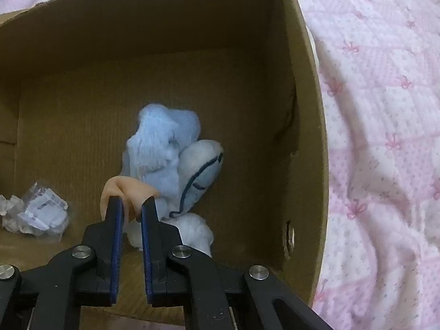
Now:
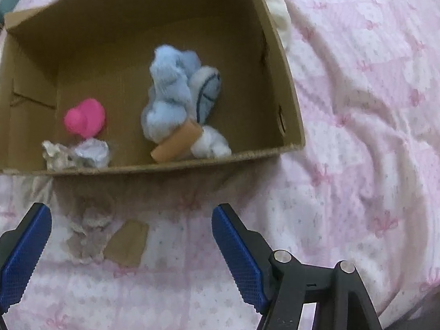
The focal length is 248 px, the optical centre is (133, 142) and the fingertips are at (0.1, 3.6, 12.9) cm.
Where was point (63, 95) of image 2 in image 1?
[25, 128]
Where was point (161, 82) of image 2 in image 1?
[140, 168]
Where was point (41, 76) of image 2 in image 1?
out of view
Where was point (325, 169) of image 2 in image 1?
[323, 286]
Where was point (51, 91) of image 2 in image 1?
[10, 122]
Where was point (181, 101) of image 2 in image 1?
[162, 195]
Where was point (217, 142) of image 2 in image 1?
[199, 239]
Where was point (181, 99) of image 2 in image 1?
[163, 193]
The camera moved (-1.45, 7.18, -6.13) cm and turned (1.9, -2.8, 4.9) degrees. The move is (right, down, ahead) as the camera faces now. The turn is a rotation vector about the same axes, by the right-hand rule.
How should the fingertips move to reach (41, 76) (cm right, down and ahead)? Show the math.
Match in image 1: out of view, so can't triangulate
Estimated depth ≈ 32.1 cm
Right of the camera ≈ -12.9 cm
Down from the camera ≈ -9.2 cm
Offset = (right, down, depth) - fingertips = (-12.9, -9.2, 32.1) - (0.1, 3.6, 12.9) = (-13.0, -12.8, 19.2) cm
Is that point where the fingertips would close? no
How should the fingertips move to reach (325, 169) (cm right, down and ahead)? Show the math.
Match in image 1: (323, 286)
Lens distortion: too large to triangulate
Estimated depth ≈ 17.1 cm
Right of the camera ≈ 17.1 cm
Down from the camera ≈ 2.4 cm
Offset = (right, down, depth) - fingertips = (17.1, 2.4, 17.1) - (0.1, 3.6, 12.9) = (17.0, -1.2, 4.2) cm
Is that point where the fingertips would close? no
